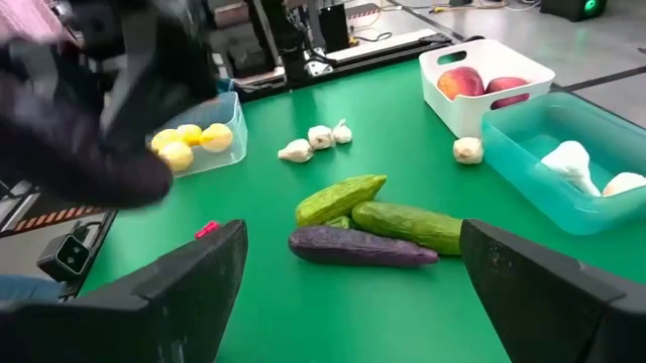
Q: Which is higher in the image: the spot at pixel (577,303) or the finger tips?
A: The finger tips are higher in the image.
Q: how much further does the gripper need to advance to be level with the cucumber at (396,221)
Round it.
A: Around 25 centimetres.
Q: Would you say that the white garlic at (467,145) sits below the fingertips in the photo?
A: No.
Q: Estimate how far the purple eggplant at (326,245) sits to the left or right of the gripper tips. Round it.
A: Left by 1 centimetre.
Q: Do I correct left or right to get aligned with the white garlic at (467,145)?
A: Right.
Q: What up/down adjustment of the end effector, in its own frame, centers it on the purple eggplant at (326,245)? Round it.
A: Shift 15 centimetres down.
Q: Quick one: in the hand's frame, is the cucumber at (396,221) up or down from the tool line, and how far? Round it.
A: Go 13 centimetres down.
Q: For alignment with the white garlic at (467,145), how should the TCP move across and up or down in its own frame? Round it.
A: Move 19 centimetres right and 6 centimetres down.
